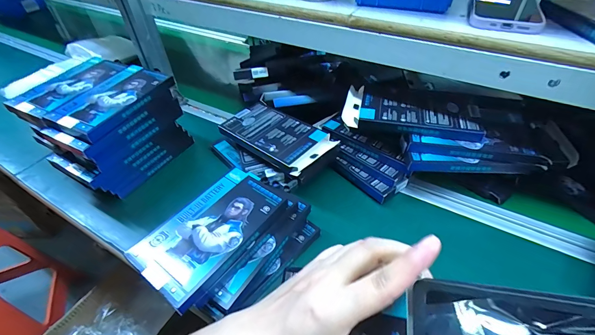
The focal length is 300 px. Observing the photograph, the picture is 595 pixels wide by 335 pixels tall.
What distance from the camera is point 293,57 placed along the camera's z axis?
71.8cm

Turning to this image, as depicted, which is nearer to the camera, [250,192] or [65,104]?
[250,192]

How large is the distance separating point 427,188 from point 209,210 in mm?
338

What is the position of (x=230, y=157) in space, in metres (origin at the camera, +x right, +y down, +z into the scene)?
(-0.119, -0.017, 0.534)

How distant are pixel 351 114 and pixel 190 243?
11.22 inches

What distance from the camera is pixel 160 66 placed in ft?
2.15

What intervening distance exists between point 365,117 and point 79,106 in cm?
43.0

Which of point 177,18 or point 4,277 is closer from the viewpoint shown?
point 177,18

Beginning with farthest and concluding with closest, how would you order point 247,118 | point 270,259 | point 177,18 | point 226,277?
point 177,18 → point 247,118 → point 270,259 → point 226,277

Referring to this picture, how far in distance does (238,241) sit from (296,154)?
0.16 m

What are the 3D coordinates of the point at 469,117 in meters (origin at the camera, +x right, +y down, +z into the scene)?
(0.239, -0.069, 0.420)

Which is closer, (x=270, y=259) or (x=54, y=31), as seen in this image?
(x=270, y=259)

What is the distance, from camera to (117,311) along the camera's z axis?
2.697 feet

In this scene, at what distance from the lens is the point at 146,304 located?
2.938 ft

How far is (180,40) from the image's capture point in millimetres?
1344

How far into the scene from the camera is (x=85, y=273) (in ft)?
3.75

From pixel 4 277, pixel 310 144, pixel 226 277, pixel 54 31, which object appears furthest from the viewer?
pixel 54 31

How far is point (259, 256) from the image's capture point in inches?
14.12

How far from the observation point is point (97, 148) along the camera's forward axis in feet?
1.37

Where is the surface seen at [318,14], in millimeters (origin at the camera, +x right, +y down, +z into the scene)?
(29, -210, 414)

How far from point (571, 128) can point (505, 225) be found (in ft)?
0.68

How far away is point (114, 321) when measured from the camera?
2.654 feet

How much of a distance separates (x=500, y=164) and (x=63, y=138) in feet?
2.05
